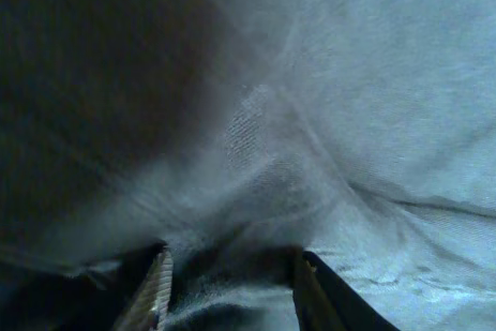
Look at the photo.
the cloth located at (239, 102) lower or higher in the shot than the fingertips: higher
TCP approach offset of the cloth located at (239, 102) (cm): 1.4
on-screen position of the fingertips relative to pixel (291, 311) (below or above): above
